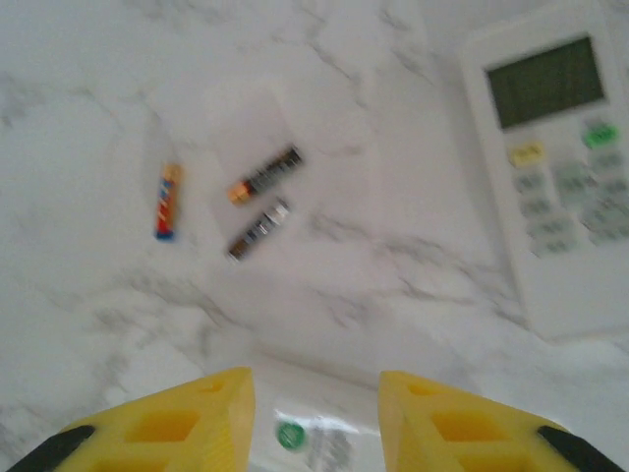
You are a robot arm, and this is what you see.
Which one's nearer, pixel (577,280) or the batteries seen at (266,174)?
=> pixel (577,280)
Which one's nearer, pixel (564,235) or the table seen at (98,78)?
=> pixel (564,235)
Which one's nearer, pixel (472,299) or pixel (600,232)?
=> pixel (600,232)
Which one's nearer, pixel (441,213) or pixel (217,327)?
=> pixel (441,213)
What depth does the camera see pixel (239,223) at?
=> 21 centimetres
